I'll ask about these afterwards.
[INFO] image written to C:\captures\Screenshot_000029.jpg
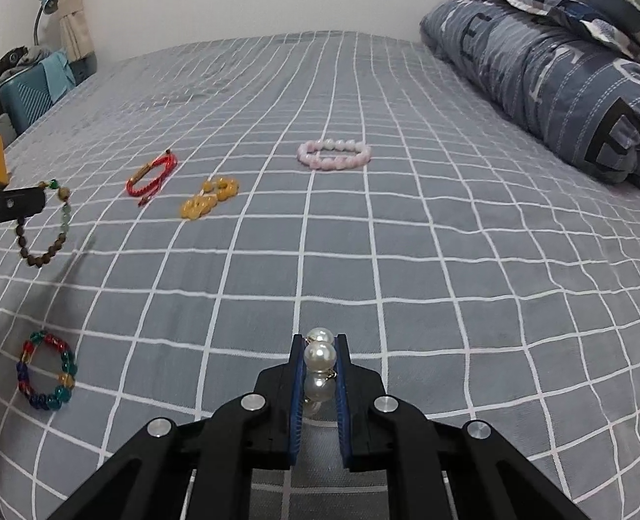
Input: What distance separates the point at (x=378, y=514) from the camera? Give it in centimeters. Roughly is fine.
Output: 9
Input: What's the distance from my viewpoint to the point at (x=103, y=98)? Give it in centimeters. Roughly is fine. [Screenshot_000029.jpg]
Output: 66
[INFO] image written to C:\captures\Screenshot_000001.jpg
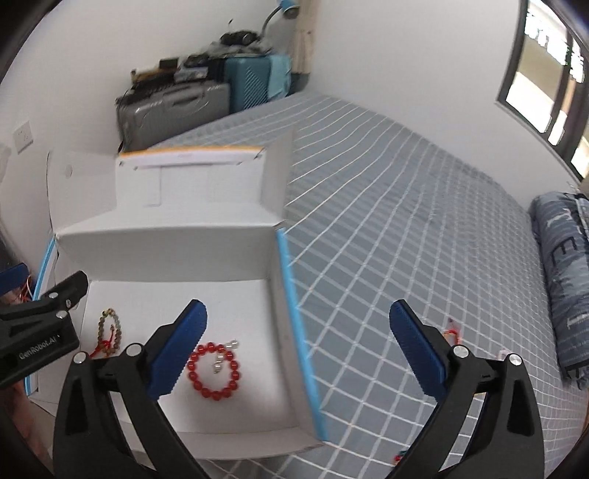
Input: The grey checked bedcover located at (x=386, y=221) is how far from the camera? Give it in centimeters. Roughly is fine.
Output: 52
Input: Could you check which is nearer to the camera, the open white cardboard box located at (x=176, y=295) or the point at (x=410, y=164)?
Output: open white cardboard box located at (x=176, y=295)
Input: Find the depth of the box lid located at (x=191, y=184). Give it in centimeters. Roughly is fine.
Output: 42
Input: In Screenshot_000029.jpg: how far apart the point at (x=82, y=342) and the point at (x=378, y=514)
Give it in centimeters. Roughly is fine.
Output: 20
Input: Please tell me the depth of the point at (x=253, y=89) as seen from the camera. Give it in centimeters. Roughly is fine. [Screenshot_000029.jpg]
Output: 55
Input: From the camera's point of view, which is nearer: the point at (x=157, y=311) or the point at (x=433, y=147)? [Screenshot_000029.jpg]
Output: point at (x=157, y=311)
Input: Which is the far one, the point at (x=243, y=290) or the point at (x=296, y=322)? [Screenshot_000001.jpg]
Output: point at (x=243, y=290)
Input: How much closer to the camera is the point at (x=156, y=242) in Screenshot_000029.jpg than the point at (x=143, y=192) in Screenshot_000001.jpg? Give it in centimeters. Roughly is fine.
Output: 18
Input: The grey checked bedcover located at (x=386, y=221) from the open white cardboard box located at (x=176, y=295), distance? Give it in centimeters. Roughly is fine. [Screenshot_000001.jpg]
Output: 47
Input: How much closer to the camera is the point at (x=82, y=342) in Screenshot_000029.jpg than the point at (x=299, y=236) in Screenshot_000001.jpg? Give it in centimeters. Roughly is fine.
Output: 28
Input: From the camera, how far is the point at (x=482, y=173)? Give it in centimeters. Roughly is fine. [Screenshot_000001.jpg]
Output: 82
